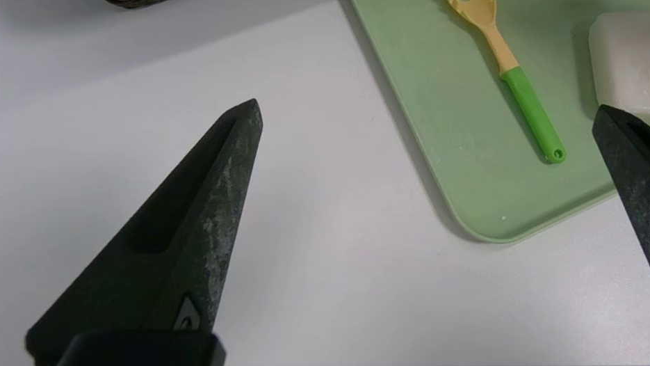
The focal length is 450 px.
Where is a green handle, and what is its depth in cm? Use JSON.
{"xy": [514, 77], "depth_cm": 32.8}
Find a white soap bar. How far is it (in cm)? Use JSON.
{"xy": [640, 79], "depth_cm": 31.7}
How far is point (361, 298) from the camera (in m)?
0.287
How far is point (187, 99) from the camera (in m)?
0.323
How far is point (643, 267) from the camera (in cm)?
30.5
